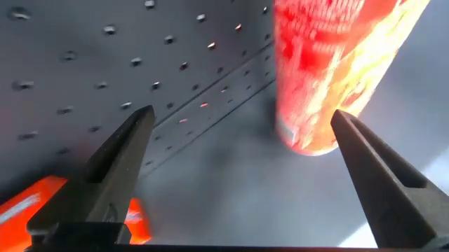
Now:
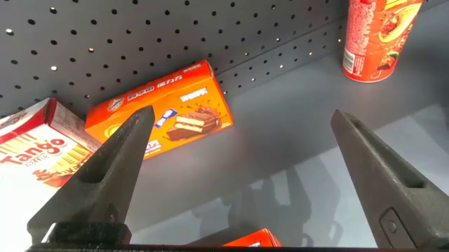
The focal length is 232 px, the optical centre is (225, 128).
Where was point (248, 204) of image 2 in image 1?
out of view
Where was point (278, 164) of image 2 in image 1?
out of view
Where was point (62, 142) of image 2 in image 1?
out of view
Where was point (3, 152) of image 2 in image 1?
out of view
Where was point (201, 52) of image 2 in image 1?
[33, 163]
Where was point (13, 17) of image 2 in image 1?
out of view
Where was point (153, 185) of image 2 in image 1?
out of view
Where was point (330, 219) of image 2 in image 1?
out of view
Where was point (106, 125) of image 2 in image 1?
out of view
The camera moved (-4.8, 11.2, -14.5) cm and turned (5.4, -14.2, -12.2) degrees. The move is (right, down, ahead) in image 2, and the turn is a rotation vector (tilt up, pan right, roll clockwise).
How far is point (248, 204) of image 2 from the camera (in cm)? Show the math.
In image 1: out of view, so can't triangulate
Depth by eye: about 27.0 cm
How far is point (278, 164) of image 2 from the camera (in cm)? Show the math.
In image 1: out of view, so can't triangulate
Depth by eye: about 28.9 cm
